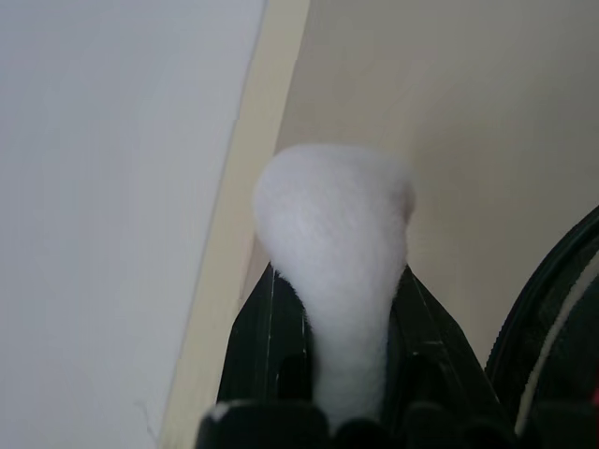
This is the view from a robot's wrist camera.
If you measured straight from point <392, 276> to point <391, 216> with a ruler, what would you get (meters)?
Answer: Around 0.011 m.
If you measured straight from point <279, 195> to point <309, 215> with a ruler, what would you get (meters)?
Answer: Around 0.008 m.
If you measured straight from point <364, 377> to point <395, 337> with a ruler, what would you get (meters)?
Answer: Around 0.009 m.
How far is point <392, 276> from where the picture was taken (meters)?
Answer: Around 0.065 m.
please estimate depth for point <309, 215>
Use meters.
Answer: Around 0.063 m.
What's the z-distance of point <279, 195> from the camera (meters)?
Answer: Around 0.067 m.
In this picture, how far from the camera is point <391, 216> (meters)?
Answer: Around 0.067 m.
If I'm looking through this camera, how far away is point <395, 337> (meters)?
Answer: Around 0.061 m.
